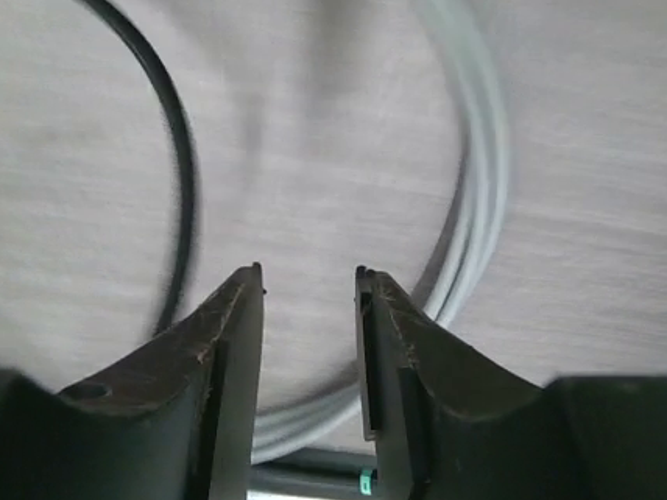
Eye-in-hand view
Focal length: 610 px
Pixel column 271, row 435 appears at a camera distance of 30.9 cm.
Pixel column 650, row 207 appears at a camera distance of 24.7 cm.
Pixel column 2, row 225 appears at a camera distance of 24.6 cm.
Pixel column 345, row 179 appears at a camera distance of 23.8 cm.
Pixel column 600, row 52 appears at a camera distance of 21.3 cm.
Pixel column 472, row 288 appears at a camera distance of 26.4 cm.
